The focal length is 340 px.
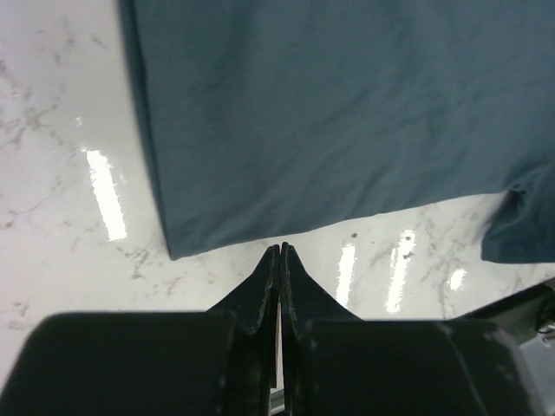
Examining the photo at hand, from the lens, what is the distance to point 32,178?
0.607 ft

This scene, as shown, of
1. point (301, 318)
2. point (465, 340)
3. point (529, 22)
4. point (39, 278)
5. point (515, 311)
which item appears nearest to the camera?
point (465, 340)

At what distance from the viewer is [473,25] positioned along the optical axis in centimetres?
25.9

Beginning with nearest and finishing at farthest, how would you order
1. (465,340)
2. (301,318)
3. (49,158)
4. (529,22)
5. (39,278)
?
(465,340) → (301,318) → (49,158) → (39,278) → (529,22)

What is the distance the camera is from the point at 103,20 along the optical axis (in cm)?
16.8

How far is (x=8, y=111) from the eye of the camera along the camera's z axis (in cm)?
16.8

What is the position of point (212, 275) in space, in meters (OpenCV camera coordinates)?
(-0.054, 0.051, 0.265)

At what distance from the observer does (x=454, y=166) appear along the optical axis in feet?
1.035

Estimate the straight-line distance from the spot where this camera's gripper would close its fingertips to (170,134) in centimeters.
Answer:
10.5

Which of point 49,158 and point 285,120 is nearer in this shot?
point 49,158

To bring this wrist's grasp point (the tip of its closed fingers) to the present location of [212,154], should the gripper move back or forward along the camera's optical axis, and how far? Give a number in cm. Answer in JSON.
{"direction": "forward", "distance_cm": 7.0}

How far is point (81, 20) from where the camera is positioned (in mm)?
164

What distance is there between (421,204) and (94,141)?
10.81 inches

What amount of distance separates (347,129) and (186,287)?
17.1 centimetres

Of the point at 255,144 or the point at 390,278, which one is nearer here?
the point at 255,144

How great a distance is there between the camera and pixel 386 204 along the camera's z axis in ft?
0.994

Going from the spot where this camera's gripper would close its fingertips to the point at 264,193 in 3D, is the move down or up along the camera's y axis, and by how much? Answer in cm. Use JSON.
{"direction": "up", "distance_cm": 3.0}

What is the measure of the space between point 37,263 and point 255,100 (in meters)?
0.168

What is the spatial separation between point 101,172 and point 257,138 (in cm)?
9.8

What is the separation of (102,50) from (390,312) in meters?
0.370

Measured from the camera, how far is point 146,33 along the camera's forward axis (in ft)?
0.572

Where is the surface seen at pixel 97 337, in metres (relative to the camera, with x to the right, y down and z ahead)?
(-0.018, 0.012, 0.033)

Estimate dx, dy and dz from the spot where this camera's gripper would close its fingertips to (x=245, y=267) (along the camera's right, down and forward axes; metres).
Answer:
(-0.028, 0.028, 0.126)

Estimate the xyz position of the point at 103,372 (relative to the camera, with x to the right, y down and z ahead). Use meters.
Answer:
(-0.016, 0.015, 0.031)

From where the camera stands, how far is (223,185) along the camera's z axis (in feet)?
0.758

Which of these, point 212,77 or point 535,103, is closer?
point 212,77

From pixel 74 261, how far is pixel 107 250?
0.021 m
